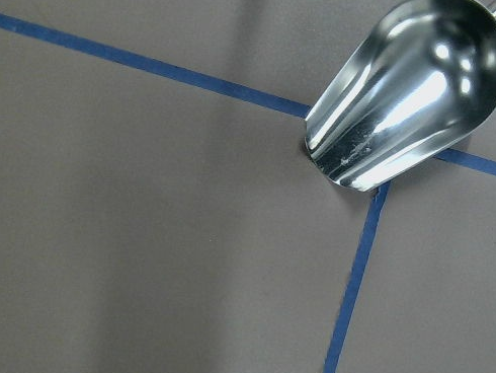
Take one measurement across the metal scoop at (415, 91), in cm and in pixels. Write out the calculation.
Actual size ≈ 14.8 cm
Edges: (341, 185), (484, 6)
Size in the image = √((484 − 341)² + (185 − 6)²) = 229 px
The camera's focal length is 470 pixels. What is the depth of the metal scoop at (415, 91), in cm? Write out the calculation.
Distance = focal length × actual size ÷ size in the image = 470 × 14.8 ÷ 229 = 30.4 cm
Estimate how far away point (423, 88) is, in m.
0.323
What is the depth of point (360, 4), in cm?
34.4
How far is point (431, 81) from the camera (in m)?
0.322
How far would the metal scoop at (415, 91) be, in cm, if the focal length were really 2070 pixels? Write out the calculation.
Distance = focal length × actual size ÷ size in the image = 2070 × 14.8 ÷ 229 = 133.8 cm
